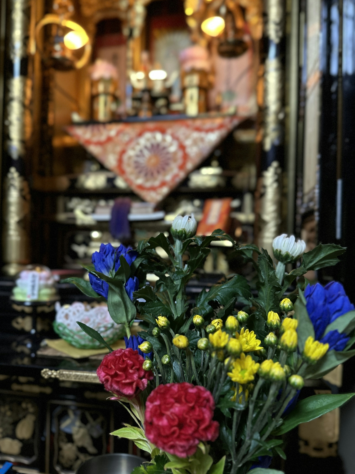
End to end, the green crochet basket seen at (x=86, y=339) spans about twelve centimetres.
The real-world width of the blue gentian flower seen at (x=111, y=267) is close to six centimetres.
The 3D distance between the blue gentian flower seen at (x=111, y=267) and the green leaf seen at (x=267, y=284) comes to fifteen centimetres.
